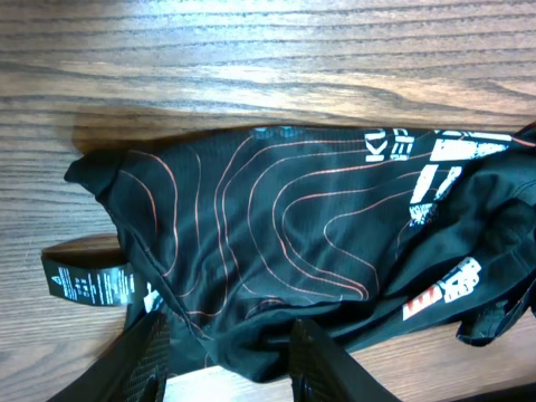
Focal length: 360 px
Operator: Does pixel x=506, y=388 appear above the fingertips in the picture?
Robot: No.
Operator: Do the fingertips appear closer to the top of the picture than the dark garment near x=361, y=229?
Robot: No.
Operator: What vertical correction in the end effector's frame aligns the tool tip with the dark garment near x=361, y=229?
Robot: Move the gripper 0.030 m down.
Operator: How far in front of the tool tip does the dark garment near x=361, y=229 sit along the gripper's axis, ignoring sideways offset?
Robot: Approx. 0.103 m.
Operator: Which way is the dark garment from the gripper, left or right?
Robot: The answer is right.
